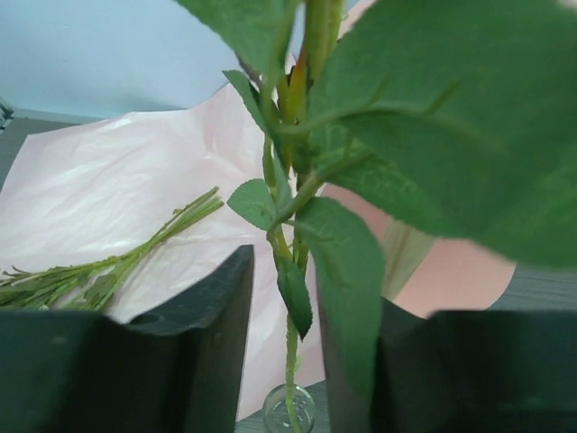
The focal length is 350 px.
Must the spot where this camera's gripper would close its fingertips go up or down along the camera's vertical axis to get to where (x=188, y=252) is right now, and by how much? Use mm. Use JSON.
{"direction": "down", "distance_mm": 35}

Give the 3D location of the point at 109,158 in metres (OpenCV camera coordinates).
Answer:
(-0.313, -0.100, 0.609)

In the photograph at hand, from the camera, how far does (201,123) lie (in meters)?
0.634

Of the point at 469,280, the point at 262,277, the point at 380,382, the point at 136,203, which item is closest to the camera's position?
the point at 380,382

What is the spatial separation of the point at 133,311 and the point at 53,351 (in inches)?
19.57

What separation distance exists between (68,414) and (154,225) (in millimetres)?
547

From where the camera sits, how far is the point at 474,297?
0.280m

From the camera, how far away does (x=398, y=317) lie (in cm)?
7.9

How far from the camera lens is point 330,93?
2.86 inches

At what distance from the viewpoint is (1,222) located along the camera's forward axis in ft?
1.809

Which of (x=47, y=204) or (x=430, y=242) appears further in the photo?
(x=47, y=204)

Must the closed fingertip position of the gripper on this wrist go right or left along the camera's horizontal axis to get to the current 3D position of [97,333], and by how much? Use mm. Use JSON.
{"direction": "left", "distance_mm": 18}

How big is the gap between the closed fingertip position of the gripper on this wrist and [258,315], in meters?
0.299

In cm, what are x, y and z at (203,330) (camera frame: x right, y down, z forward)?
(-1.7, 2.2, 6.8)

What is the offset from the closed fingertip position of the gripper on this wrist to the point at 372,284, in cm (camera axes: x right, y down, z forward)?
(2.1, -0.3, -7.2)

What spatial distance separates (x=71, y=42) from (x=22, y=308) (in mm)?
423

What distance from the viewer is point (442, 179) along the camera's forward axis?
6.1cm

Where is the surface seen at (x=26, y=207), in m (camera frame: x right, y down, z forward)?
(-0.426, -0.015, 0.565)

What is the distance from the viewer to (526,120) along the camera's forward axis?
4.9 cm

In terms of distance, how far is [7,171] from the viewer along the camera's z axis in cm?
61.5

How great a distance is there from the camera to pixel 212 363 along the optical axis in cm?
7.6

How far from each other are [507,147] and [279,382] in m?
0.343

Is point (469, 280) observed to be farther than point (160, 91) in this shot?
No

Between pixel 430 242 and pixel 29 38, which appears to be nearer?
pixel 430 242

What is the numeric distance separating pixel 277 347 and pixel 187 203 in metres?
0.290

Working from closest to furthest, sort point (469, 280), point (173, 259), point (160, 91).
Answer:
point (469, 280), point (173, 259), point (160, 91)

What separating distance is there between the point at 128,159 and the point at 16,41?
0.880 feet
